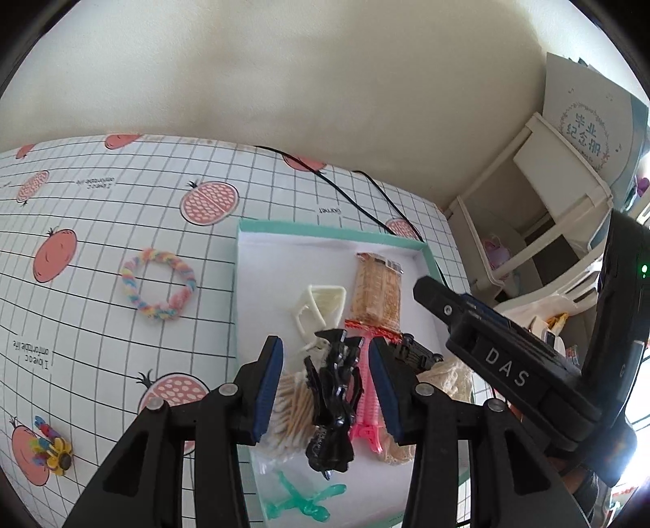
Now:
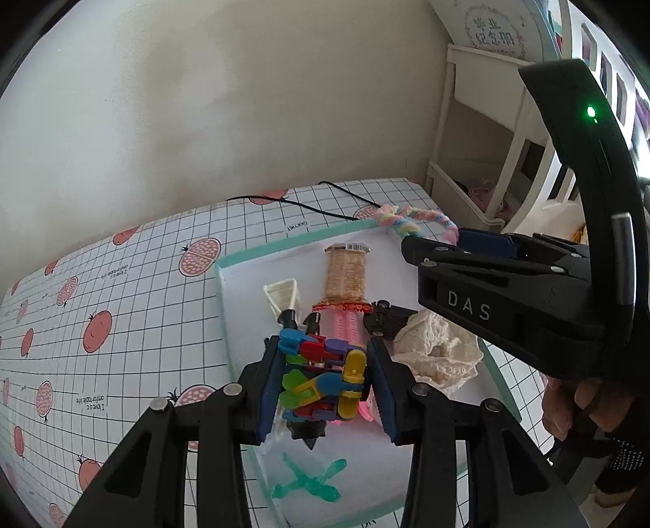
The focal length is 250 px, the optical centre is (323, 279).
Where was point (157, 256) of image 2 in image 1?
[154, 181]
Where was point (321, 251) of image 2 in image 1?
[354, 253]
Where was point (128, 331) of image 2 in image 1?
[96, 269]
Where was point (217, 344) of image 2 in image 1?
[216, 326]
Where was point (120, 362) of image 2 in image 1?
[76, 310]
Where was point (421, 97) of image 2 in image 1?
[484, 140]
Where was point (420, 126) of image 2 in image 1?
[467, 163]
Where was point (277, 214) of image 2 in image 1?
[310, 188]
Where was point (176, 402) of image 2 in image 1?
[148, 389]
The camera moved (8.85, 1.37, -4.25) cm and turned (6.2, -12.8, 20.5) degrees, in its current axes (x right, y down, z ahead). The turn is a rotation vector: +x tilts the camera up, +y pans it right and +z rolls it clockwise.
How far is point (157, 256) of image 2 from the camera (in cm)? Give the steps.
Match in image 1: (154, 181)
Lens distortion: too large to triangulate
Depth ≈ 32.3 cm
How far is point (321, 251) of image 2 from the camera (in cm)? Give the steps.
Match in image 1: (354, 253)
Lens distortion: small
With the camera's turn undone = (354, 253) rotated by (-6.2, 12.8, -20.5) degrees = (405, 259)
Parallax in x = 405 - 321 = 84 px
Pixels from centre = 405 - 323 = 82 px
Depth = (focal length * move right - pixels from centre * move ahead) / parallax = (250 * 8.85 - 82 * (-4.25)) / 84 = (2212.5 - (-348.5)) / 84 = 2561 / 84 = 30.5 cm
